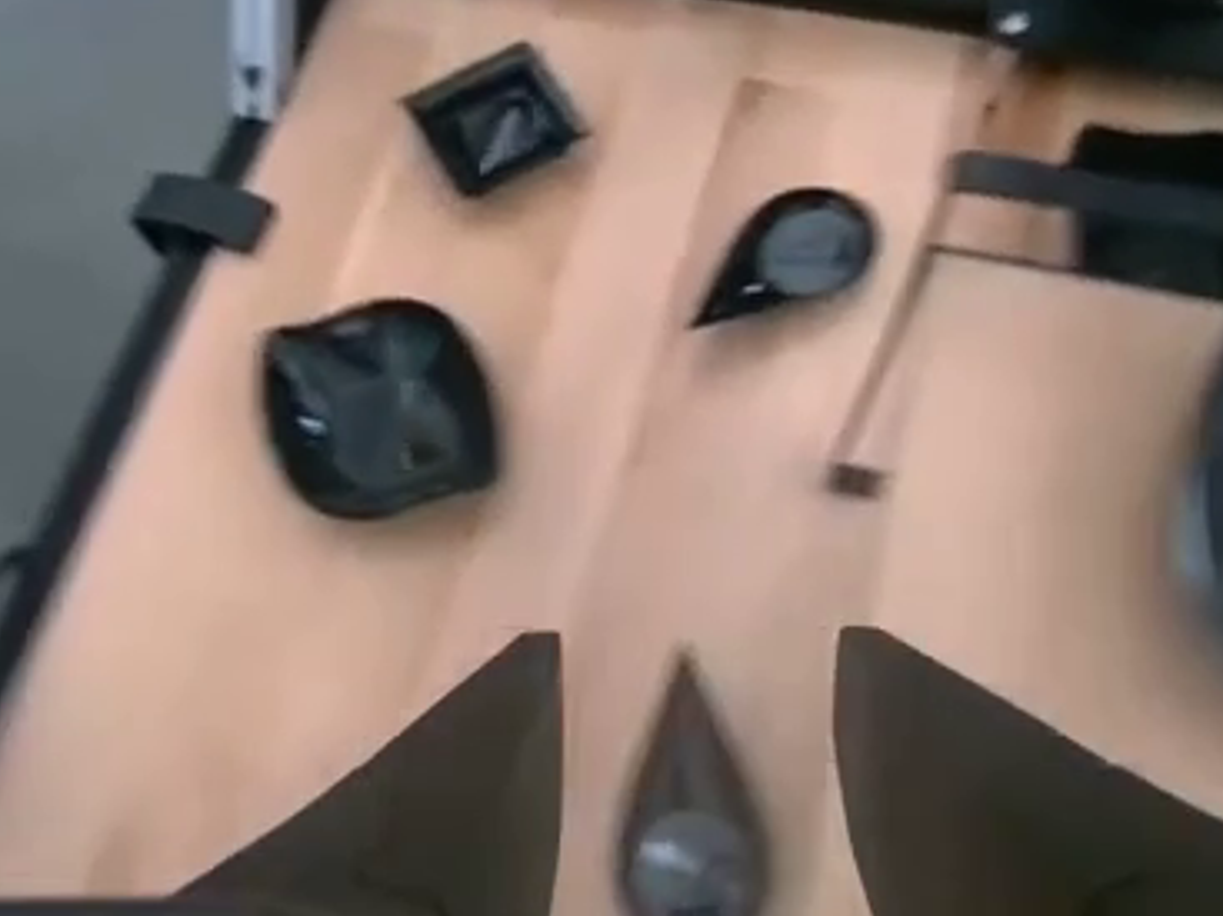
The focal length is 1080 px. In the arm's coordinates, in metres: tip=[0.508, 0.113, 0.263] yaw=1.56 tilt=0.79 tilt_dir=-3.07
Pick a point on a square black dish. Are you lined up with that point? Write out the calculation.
Square black dish: at (498, 118)
Spot straight below the gripper: (709, 880)
Error right in the image ≈ -0.078 m
Error up in the image ≈ 0.305 m
Image right, in the arm's axes = (cos(yaw), sin(yaw)) = (cos(1.56), sin(1.56)) = (0.011, 1.000)
Image up, in the arm's axes = (-sin(yaw), cos(yaw)) = (-1.000, 0.011)
Move = error right · image right + error up · image up = -0.078 · (0.011, 1.000) + 0.305 · (-1.000, 0.011) = (-0.306, -0.075) m
Target = tip + move = (0.508, 0.113) + (-0.306, -0.075) = (0.202, 0.038) m
Length of the move = √((-0.306)² + (-0.075)²) = 0.315 m
Lined up (within 0.02 m)? 0.315 ≥ 0.02, so no
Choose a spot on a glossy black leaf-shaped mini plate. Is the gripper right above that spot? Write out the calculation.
Glossy black leaf-shaped mini plate: at (371, 381)
Spot straight below the gripper: (709, 880)
Error right in the image ≈ -0.118 m
Error up in the image ≈ 0.173 m
Image right, in the arm's axes = (cos(yaw), sin(yaw)) = (cos(1.56), sin(1.56)) = (0.011, 1.000)
Image up, in the arm's axes = (-sin(yaw), cos(yaw)) = (-1.000, 0.011)
Move = error right · image right + error up · image up = -0.118 · (0.011, 1.000) + 0.173 · (-1.000, 0.011) = (-0.174, -0.116) m
Target = tip + move = (0.508, 0.113) + (-0.174, -0.116) = (0.334, -0.003) m
Length of the move = √((-0.174)² + (-0.116)²) = 0.209 m
Lined up (within 0.02 m)? 0.209 ≥ 0.02, so no
